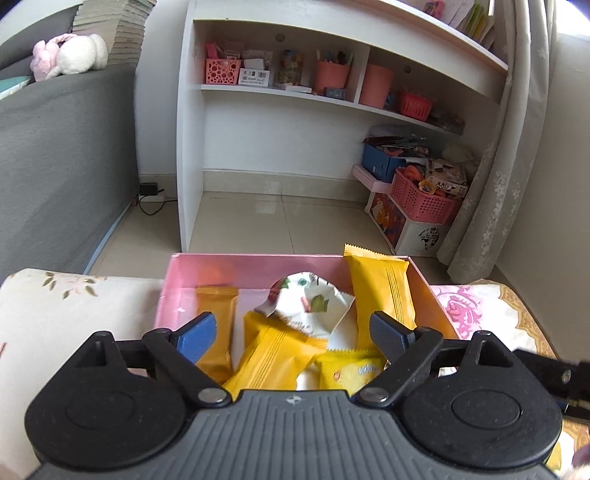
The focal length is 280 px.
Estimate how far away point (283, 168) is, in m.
1.072
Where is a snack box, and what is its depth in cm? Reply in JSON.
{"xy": [408, 237], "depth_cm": 87.7}
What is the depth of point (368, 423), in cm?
4.8
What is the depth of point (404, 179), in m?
0.831
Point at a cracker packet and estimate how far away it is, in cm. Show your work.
Position in the image: (304, 300)
Opposite edges: (291, 327), (320, 277)
Span in the image = sqrt((320 - 291)^2 + (327 - 277)^2) = 58 px
Physical span: about 4.8 cm
Depth = focal length * physical span / span in the image = 280 * 4.8 / 58 = 23.2 cm
